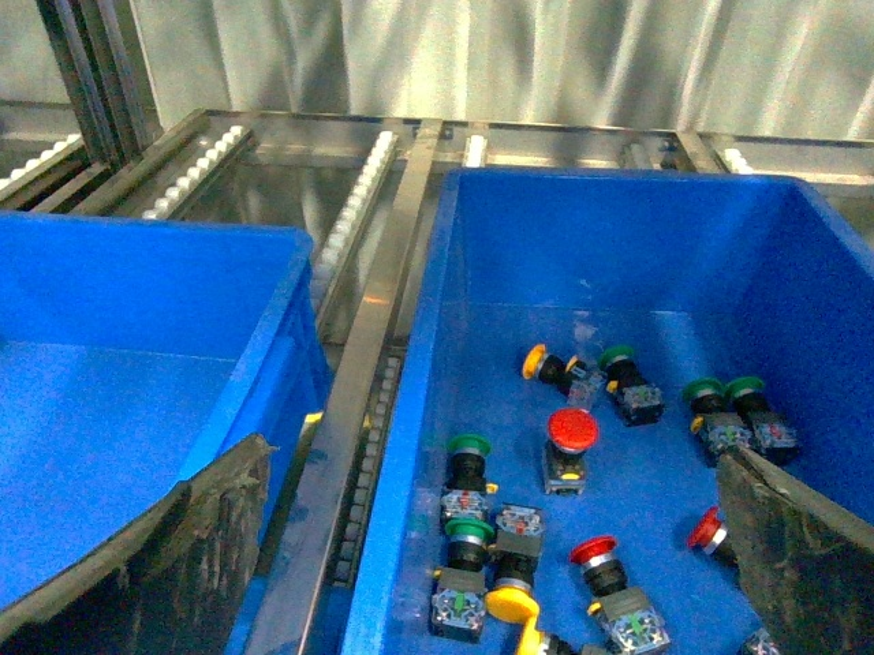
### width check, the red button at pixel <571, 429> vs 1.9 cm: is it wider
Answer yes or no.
Yes

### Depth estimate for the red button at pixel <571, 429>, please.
448 mm

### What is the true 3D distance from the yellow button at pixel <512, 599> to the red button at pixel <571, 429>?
144 mm

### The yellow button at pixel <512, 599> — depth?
363 mm

